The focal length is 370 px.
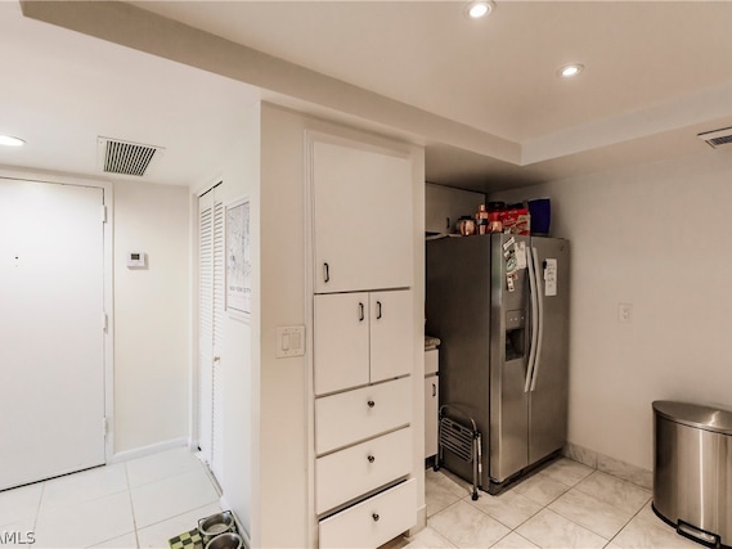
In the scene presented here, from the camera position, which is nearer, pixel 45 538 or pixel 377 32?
pixel 377 32

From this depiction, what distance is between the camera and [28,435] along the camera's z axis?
7.96 feet

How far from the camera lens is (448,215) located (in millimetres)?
3228

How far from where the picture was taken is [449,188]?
322 cm

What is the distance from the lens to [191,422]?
2958 mm

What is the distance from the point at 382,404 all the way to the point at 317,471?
1.48 ft

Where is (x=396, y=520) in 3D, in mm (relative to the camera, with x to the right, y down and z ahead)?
(159, 1283, 1950)

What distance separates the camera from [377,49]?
1447 mm

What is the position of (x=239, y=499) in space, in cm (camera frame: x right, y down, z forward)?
(-69, 122, 200)

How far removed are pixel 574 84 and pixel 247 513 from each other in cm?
263

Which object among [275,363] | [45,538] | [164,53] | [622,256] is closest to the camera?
[164,53]

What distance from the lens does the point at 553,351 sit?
2.75 meters

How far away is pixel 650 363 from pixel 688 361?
7.9 inches

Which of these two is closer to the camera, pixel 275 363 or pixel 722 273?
pixel 275 363

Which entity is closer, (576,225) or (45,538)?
(45,538)

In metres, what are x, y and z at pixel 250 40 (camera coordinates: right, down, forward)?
(-0.43, -0.87, 1.37)

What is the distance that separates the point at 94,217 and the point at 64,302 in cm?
63

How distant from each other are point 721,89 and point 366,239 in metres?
1.77

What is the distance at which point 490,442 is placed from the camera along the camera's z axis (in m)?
2.42

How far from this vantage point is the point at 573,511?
2.27 metres

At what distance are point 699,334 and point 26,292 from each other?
4.30m

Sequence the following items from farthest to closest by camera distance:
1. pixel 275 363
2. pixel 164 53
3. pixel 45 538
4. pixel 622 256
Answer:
pixel 622 256 → pixel 45 538 → pixel 275 363 → pixel 164 53

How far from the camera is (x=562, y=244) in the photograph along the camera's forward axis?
2814mm
